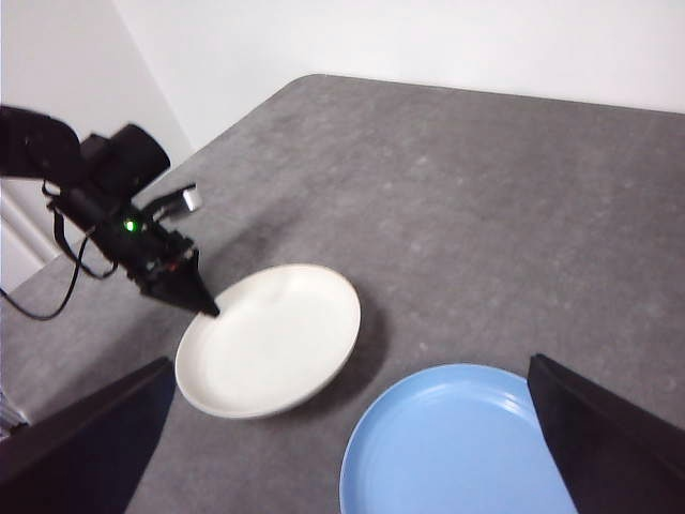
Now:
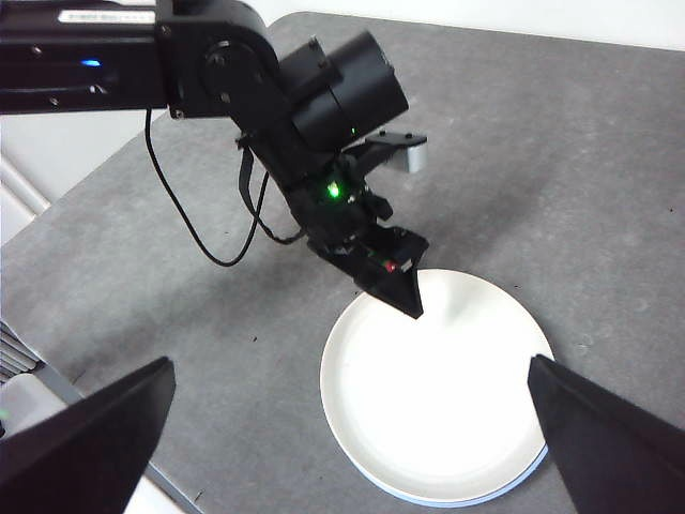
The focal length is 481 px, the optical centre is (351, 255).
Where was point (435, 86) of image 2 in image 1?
[444, 146]
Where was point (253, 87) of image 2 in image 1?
moved
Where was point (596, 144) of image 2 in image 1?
[612, 208]
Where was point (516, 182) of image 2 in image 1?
[528, 246]
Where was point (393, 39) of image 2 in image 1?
[403, 100]
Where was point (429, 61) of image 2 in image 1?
[439, 122]
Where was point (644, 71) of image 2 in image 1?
[659, 135]
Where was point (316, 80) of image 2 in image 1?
moved
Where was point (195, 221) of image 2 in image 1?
hidden
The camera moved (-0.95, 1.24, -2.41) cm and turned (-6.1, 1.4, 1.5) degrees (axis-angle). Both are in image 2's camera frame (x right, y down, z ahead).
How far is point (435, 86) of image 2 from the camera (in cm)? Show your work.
In image 1: (444, 146)
Lens distortion: small
With the camera's turn undone = (444, 146) rotated by (6.1, -1.4, -1.5) degrees = (431, 89)
Disparity in x = 431 - 435 = -4 px, too small to triangulate
Depth by eye: about 72.8 cm
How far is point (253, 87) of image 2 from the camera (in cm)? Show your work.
In image 1: it moved, so can't triangulate
Depth by eye: about 28.3 cm
